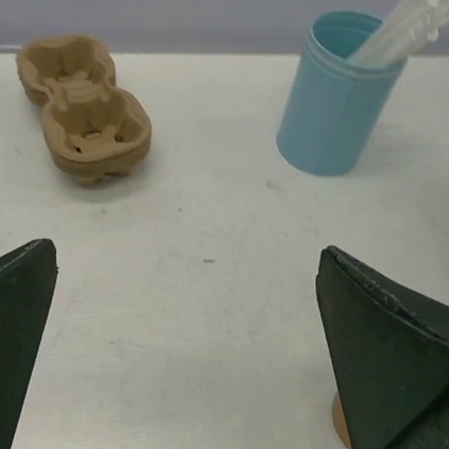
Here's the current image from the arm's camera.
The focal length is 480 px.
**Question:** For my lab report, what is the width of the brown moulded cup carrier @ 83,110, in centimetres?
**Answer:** about 9.3 cm

